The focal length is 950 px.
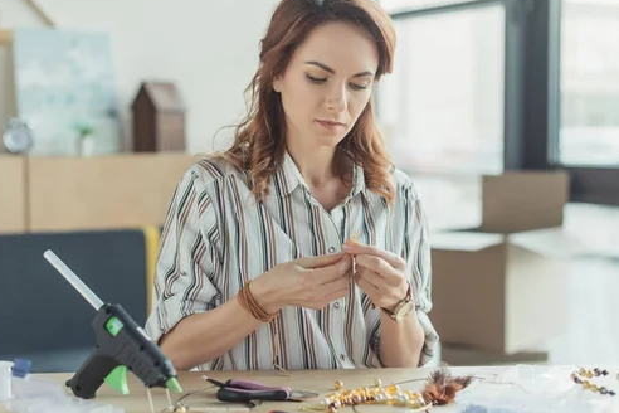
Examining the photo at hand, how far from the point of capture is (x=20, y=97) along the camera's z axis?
3437 millimetres

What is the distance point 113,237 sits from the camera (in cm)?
328

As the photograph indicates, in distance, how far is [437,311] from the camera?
2965 mm

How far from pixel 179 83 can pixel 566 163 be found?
1.58 meters

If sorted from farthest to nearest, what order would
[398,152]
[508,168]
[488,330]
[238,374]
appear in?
[398,152] → [508,168] → [488,330] → [238,374]

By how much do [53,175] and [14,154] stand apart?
0.58 ft

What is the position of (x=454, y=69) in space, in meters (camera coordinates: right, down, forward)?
(0.55, -0.52, 3.60)

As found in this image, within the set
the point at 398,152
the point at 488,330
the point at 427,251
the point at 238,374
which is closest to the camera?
the point at 238,374

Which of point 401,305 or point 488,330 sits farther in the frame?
point 488,330

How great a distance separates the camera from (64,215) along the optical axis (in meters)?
3.33

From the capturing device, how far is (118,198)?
136 inches

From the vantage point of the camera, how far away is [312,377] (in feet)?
5.28

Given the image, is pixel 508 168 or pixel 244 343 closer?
pixel 244 343

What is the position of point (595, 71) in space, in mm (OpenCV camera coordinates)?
(926, -438, 3057)

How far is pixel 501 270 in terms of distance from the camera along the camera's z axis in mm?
2767

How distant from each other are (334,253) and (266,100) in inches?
15.8

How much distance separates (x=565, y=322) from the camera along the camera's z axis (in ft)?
9.58

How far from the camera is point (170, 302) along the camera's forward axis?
1.76 meters

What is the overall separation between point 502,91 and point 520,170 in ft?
0.97

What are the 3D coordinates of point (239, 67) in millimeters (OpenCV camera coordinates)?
(-293, -583, 3979)

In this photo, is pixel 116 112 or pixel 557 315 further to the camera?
pixel 116 112

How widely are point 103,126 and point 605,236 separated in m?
1.88

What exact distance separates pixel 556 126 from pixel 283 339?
175cm
